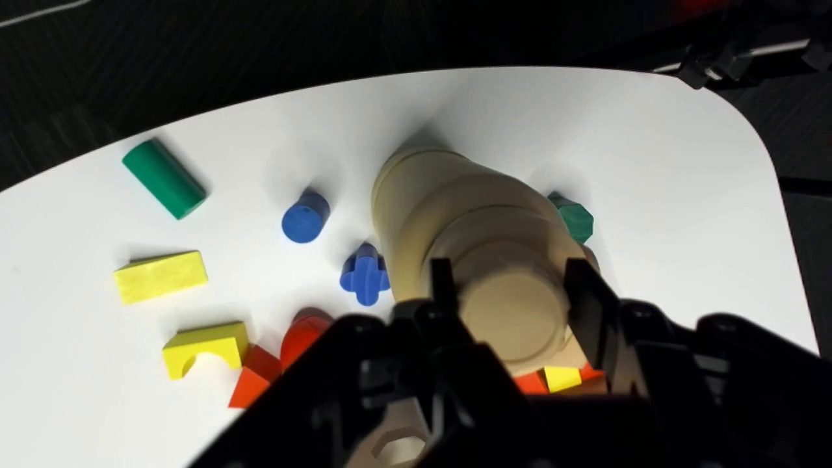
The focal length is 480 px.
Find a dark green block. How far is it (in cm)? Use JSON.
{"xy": [579, 220], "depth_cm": 39.4}
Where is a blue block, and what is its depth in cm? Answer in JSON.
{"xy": [307, 213], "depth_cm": 35.5}
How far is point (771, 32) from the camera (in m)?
0.292
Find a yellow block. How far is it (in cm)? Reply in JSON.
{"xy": [157, 277], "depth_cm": 40.0}
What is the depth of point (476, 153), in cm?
41.4
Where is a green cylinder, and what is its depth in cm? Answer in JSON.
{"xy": [151, 163], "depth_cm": 37.0}
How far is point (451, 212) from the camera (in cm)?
19.8
